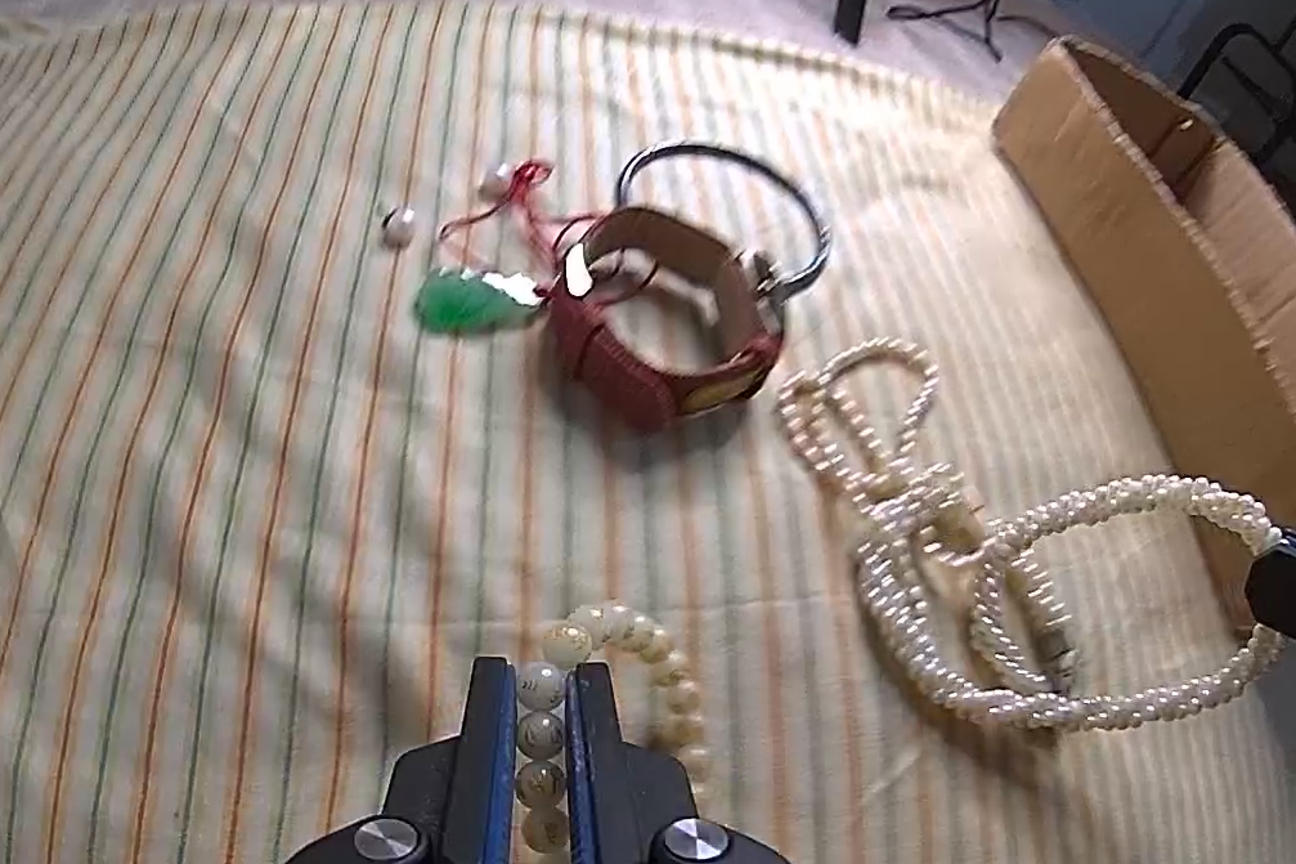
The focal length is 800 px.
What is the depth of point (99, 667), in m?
0.142
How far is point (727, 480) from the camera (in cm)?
18.9
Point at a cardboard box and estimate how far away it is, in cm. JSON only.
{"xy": [1157, 254], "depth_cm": 21.4}
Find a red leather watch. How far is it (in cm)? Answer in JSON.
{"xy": [649, 393], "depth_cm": 18.1}
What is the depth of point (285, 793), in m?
0.139
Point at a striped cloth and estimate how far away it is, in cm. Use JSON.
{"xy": [27, 515], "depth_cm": 15.2}
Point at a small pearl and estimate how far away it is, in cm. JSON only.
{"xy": [542, 684], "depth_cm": 12.3}
